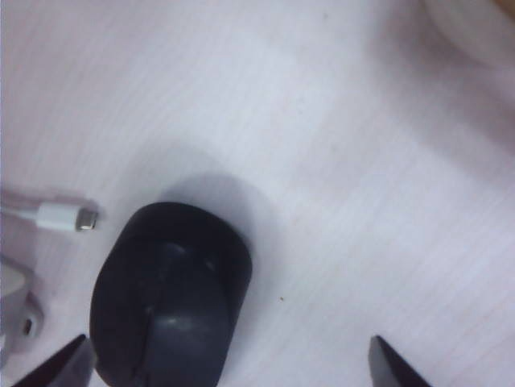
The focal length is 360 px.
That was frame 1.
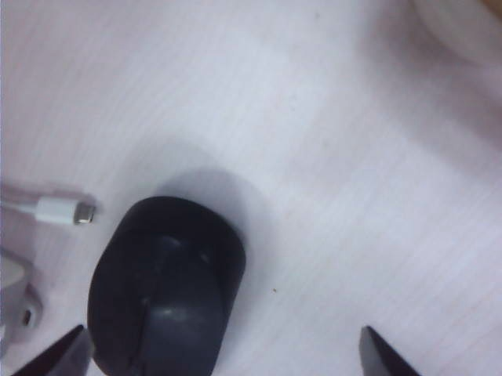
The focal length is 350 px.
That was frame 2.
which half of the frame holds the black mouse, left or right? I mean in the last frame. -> left
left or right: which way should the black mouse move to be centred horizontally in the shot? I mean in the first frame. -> right
